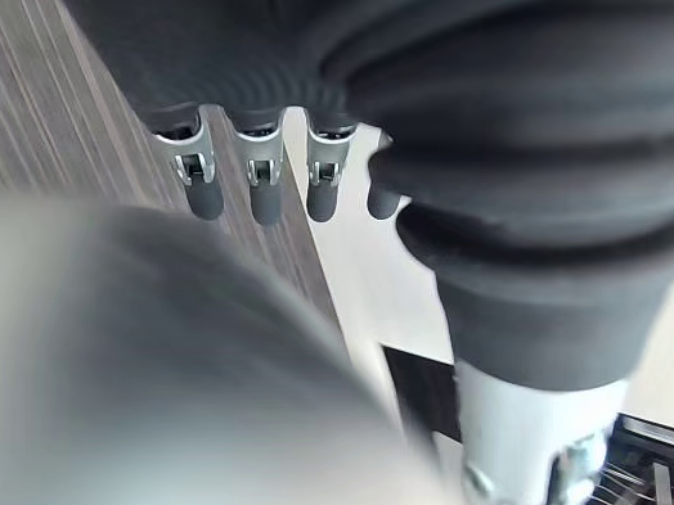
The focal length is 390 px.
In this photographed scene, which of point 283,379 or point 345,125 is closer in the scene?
point 283,379

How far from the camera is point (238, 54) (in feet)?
0.232

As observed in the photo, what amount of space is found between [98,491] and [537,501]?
0.081 metres

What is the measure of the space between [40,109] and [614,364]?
0.708m

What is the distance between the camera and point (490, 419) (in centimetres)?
7.5

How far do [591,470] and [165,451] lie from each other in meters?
0.087

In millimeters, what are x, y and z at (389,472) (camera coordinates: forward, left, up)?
(85, -11, -48)

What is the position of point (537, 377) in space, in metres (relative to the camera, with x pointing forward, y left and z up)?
(0.070, -0.036, -0.022)

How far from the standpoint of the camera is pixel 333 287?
83.7cm

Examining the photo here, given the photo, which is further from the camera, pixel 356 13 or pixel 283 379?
pixel 283 379

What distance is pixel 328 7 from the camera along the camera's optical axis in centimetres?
5.3

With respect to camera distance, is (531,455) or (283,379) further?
(283,379)

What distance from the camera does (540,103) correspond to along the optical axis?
0.159ft

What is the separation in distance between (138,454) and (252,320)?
4.9 centimetres

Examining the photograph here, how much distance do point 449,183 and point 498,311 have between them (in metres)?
0.024

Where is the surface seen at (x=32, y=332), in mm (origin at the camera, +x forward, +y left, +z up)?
(101, 80, -21)

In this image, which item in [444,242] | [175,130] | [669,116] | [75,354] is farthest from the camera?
[175,130]

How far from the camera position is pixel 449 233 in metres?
0.067

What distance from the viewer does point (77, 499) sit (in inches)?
2.41

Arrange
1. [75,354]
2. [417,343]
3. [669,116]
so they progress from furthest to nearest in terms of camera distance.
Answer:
[417,343], [75,354], [669,116]

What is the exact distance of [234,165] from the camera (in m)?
0.700

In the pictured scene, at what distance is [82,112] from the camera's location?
22.68 inches
